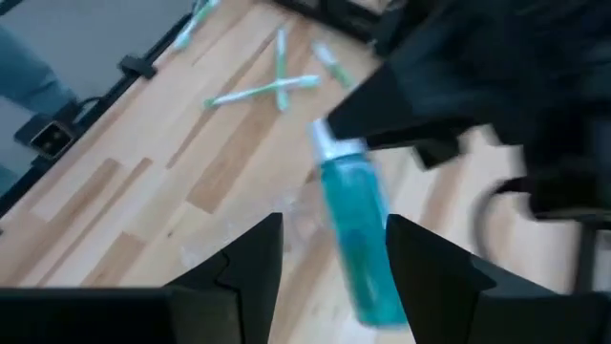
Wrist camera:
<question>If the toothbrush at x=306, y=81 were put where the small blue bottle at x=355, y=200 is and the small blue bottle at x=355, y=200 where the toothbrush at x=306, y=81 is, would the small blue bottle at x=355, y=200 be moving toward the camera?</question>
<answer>No.</answer>
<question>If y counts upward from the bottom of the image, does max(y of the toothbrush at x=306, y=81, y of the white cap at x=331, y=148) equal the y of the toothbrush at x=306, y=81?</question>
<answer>Yes.</answer>
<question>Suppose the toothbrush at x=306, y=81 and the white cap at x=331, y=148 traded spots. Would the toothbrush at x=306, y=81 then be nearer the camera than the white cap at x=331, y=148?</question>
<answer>Yes.</answer>
